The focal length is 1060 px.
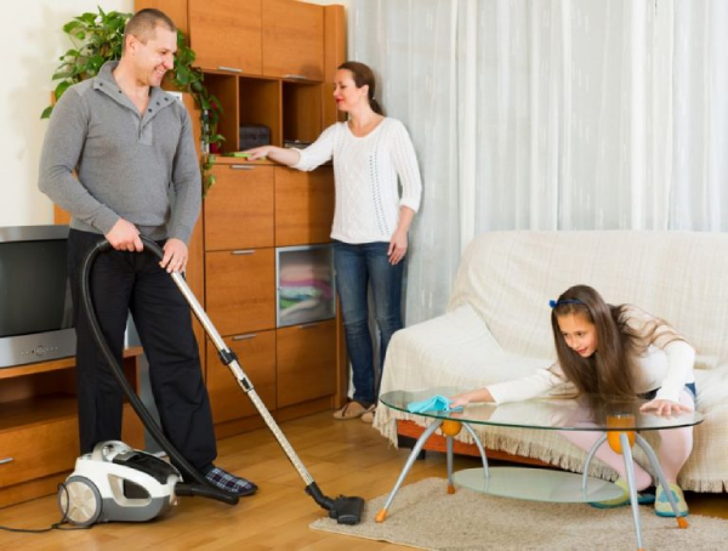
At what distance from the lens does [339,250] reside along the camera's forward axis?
15.6ft

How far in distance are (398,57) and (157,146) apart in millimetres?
1713

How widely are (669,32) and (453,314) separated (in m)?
1.38

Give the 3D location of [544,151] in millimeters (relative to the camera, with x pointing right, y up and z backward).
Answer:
(762, 526, -4469)

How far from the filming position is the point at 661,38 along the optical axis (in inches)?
162

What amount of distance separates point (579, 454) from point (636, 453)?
0.61 ft

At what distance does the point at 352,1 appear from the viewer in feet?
16.5

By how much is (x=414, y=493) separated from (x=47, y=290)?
1.44 m

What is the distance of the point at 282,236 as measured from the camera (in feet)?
15.4

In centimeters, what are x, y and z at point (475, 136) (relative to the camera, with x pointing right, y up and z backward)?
(49, 62, -468)

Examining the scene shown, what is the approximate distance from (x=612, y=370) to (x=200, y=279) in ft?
6.12

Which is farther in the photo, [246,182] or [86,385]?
[246,182]

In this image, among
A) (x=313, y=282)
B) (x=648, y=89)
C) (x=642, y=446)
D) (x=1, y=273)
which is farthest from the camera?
(x=313, y=282)

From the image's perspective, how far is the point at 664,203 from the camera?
4.18 meters

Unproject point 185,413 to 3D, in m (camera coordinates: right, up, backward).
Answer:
(-0.61, -0.47, -3.58)

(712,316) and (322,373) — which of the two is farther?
(322,373)

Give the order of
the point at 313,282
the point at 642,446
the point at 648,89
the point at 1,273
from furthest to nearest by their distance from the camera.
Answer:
the point at 313,282, the point at 648,89, the point at 1,273, the point at 642,446

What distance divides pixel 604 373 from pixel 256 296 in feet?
6.27

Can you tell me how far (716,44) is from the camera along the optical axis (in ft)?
13.1

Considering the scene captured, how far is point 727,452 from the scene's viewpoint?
3.19 meters

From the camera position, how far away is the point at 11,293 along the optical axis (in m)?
3.56

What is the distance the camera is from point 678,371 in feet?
9.87

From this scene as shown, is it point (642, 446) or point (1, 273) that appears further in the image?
point (1, 273)
